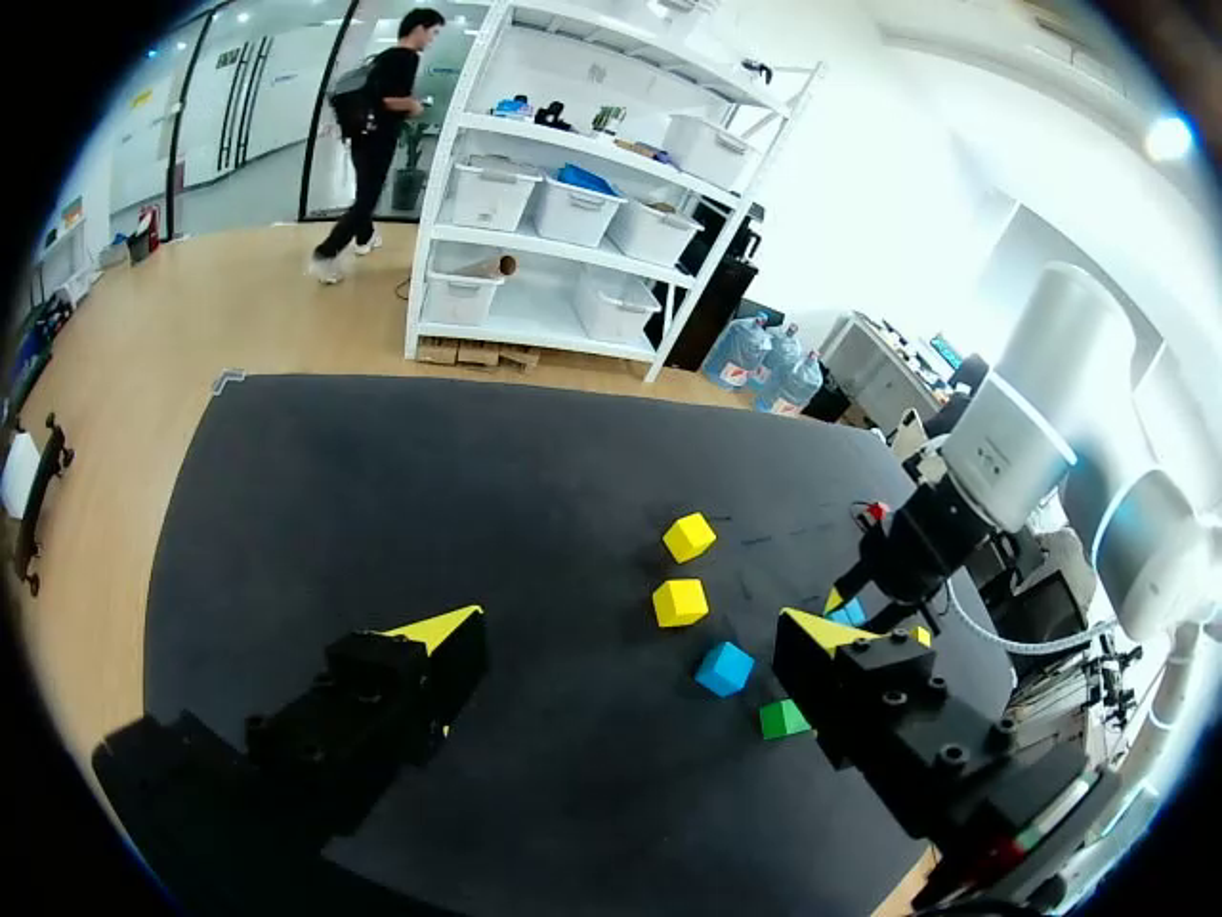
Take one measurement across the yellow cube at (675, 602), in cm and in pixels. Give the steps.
Real span ≈ 4.1 cm
Opposite edges: (653, 602), (705, 602)
Apparent span = 705 − 653 = 52 px
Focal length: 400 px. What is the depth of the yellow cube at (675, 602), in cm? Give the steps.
Distance from the camera = focal length × real span ÷ apparent span = 400 × 4.1 ÷ 52 = 31.5 cm
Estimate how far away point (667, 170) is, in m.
1.117
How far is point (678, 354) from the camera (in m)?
2.005
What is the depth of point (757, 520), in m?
0.438
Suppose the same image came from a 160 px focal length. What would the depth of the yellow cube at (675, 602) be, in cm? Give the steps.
Distance from the camera = focal length × real span ÷ apparent span = 160 × 4.1 ÷ 52 = 12.6 cm
